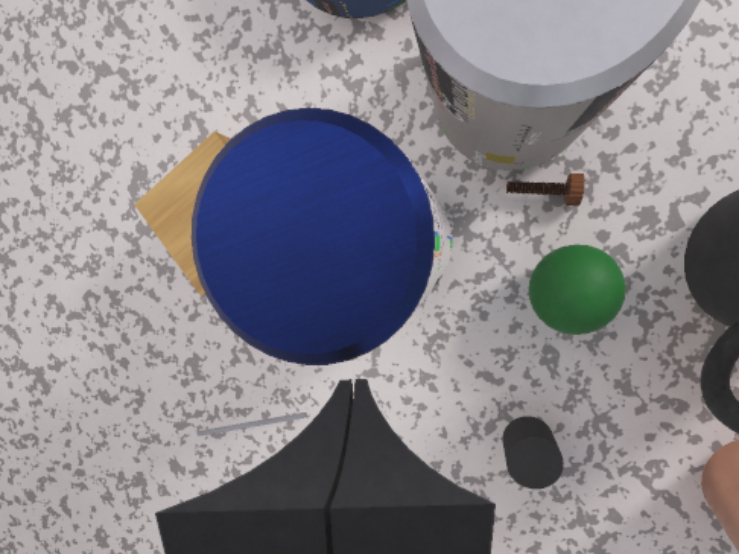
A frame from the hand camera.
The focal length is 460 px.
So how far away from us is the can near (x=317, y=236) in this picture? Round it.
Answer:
It's about 5 in away.
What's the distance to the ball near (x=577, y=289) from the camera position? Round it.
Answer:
It's 7 in away.
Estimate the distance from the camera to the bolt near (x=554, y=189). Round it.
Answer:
I'd say 8 in.
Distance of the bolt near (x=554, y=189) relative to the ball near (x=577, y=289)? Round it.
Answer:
It's about 2 in.
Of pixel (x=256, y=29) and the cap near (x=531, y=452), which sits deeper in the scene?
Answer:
My answer is pixel (x=256, y=29).
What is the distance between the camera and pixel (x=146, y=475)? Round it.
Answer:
Somewhere near 11 in.
